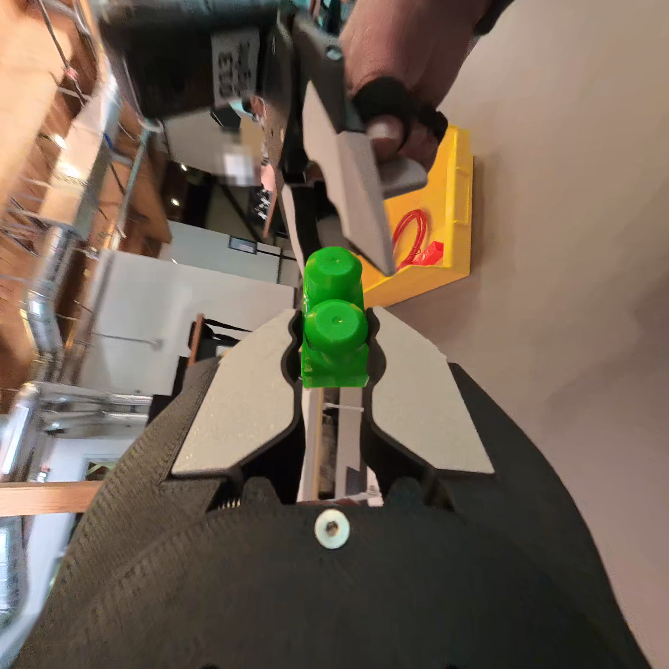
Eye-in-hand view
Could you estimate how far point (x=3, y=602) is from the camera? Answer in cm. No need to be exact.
Approximately 241 cm.

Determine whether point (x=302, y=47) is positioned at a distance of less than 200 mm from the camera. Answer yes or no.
yes

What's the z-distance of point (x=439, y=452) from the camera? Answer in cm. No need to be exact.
It's roughly 7 cm from the lens.

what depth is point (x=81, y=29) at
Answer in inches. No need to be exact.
Somewhere near 124 in.

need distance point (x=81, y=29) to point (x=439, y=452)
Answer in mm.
The distance is about 5434 mm.

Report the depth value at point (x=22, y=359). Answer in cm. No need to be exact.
About 316 cm.

